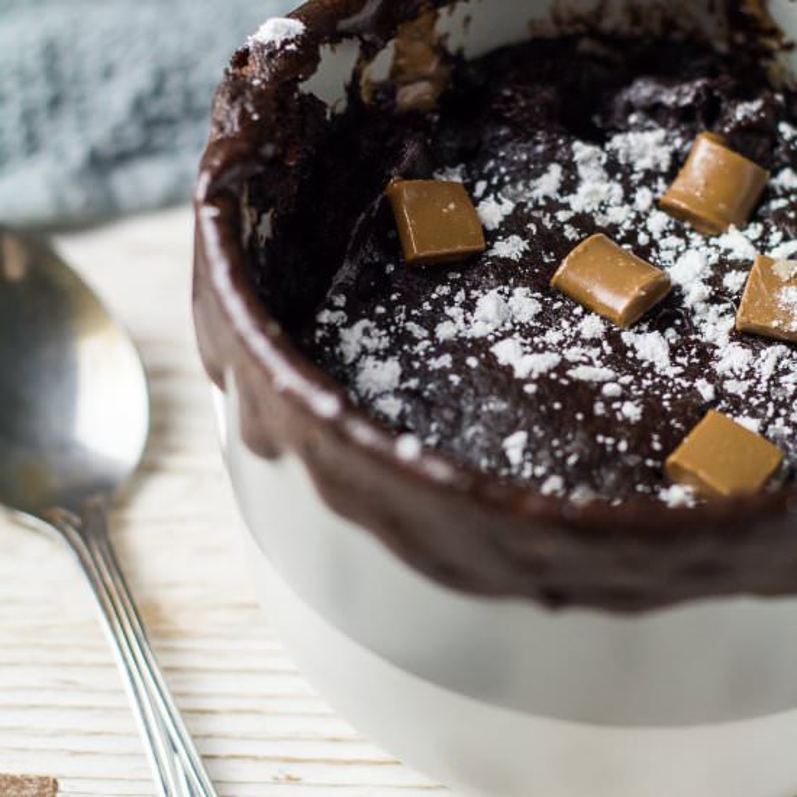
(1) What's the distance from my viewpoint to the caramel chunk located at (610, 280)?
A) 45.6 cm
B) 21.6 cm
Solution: B)
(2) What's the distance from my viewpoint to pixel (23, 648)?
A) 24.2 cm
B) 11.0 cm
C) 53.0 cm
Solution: A)
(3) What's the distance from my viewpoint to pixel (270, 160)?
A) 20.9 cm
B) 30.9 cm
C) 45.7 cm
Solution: A)
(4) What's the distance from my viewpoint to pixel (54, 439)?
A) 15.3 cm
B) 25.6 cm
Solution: B)
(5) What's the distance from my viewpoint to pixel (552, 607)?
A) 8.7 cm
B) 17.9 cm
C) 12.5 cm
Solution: B)
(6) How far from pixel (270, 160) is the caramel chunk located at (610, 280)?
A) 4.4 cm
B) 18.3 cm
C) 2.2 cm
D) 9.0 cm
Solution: A)
